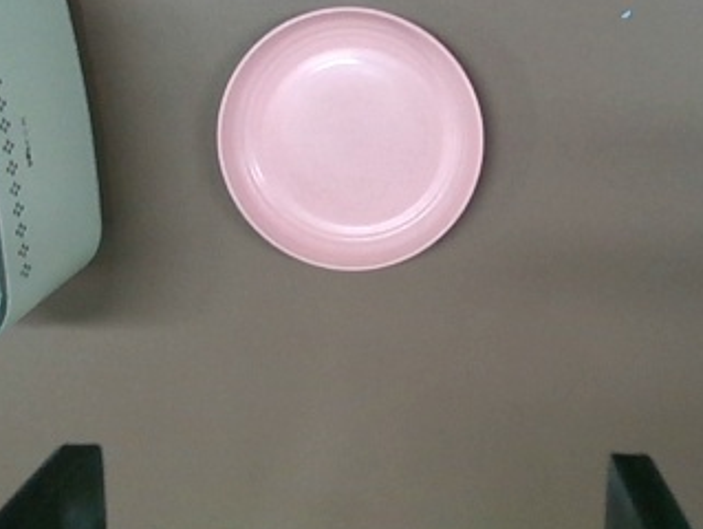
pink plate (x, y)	(353, 139)
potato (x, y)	Potato not visible
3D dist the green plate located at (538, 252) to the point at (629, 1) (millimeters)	Green plate not visible
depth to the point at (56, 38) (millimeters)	608
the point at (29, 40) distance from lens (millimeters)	568
